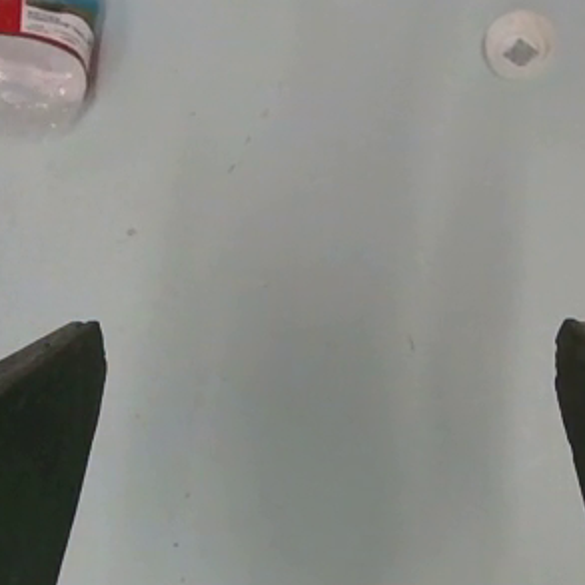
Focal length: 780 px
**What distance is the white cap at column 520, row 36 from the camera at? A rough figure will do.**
around 0.36 meters

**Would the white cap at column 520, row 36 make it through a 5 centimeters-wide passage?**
yes

